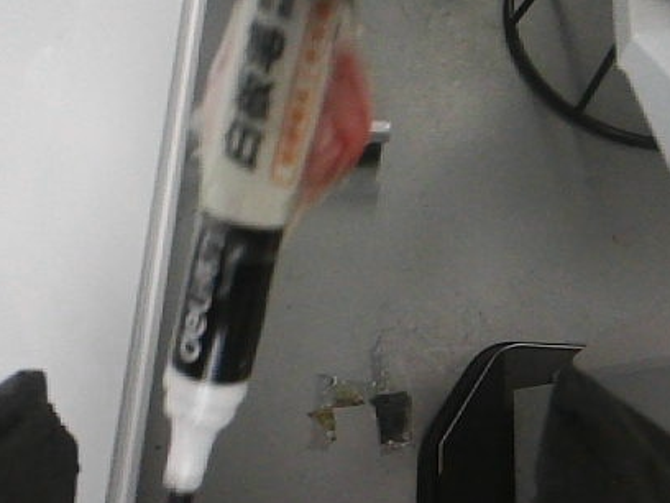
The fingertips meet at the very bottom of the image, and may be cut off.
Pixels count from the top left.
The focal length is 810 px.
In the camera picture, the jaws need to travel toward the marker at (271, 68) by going up.
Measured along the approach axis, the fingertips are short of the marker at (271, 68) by 3.7 cm.
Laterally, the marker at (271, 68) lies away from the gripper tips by 0.6 cm to the left.
